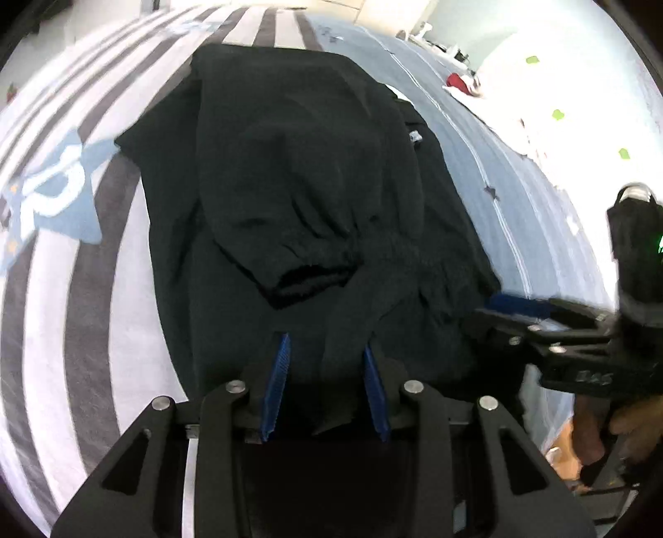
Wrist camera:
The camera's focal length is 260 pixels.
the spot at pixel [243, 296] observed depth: 0.15 metres
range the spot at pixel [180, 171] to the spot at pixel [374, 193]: 0.16 metres
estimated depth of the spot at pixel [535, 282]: 0.29 metres
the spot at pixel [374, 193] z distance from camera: 0.18 metres
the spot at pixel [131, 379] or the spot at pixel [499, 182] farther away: the spot at pixel [499, 182]
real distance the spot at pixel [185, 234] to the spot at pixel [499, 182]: 0.47 metres
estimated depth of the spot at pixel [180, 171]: 0.17 metres
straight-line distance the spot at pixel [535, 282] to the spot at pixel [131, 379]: 0.48 metres
